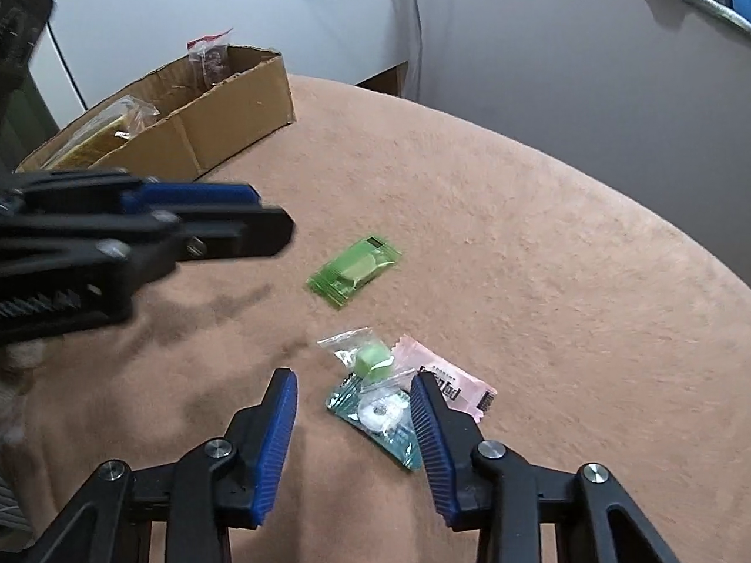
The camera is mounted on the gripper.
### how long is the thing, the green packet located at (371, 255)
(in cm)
4.6 cm

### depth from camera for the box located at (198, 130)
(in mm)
228 mm

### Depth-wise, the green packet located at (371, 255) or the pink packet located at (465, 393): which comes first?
the pink packet

